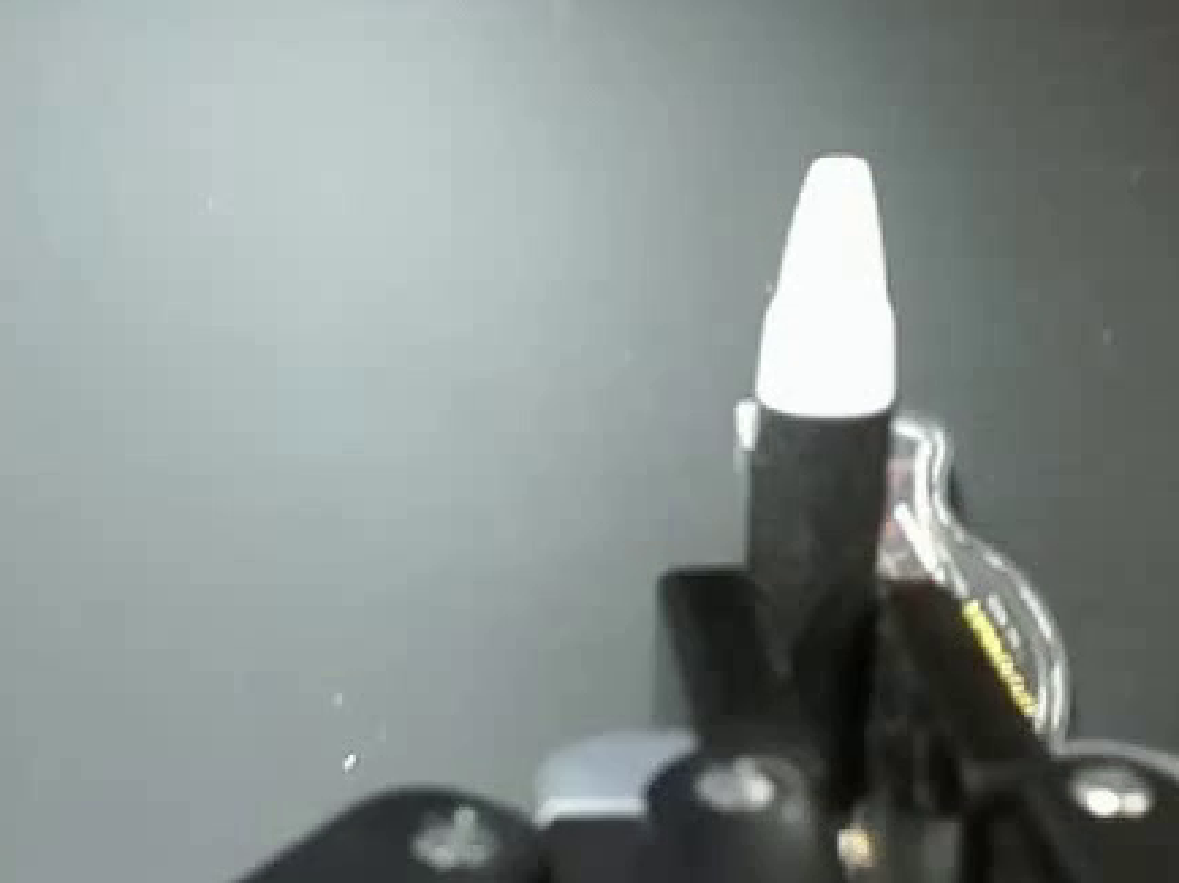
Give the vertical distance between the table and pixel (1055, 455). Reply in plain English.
Measured up from the table, pixel (1055, 455) is at 0.0 cm.
